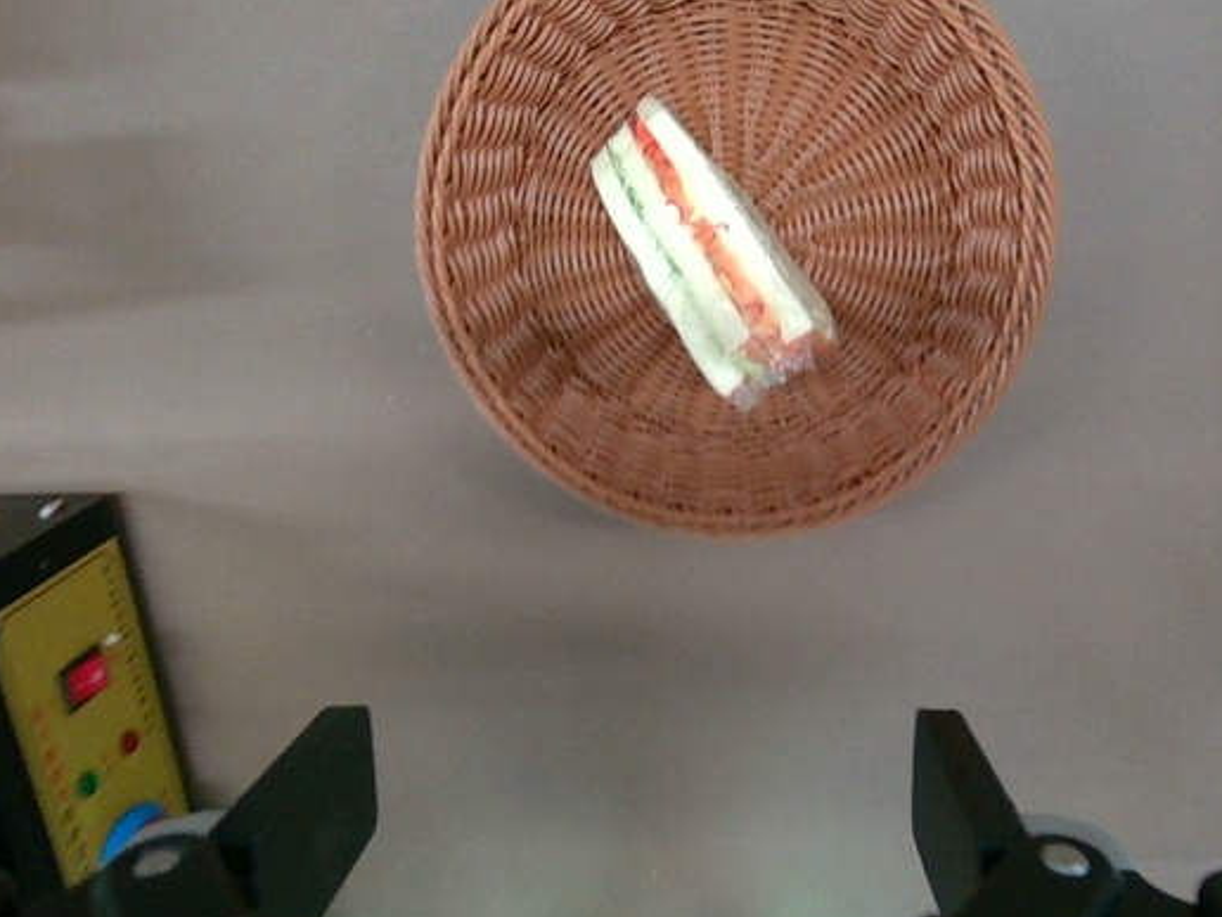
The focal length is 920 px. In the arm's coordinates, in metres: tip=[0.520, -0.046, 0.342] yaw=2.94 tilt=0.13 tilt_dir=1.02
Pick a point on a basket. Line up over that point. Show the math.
Basket: at (820, 53)
Spot straight below the gripper: (720, 342)
Gap right in the image ≈ 0.050 m
Gap up in the image ≈ 0.142 m
Image right, in the arm's axes = (cos(yaw), sin(yaw)) = (cos(2.94), sin(2.94)) = (-0.980, 0.200)
Image up, in the arm's axes = (-sin(yaw), cos(yaw)) = (-0.200, -0.980)
Move = gap right × image right + gap up × image up = 0.050 × (-0.980, 0.200) + 0.142 × (-0.200, -0.980) = (-0.077, -0.129) m
Goal = tip + move = (0.520, -0.046) + (-0.077, -0.129) = (0.443, -0.175) m
Length of the move = √((-0.077)² + (-0.129)²) = 0.150 m
Already lined up (within 0.02 m)? 0.150 ≥ 0.02, so no
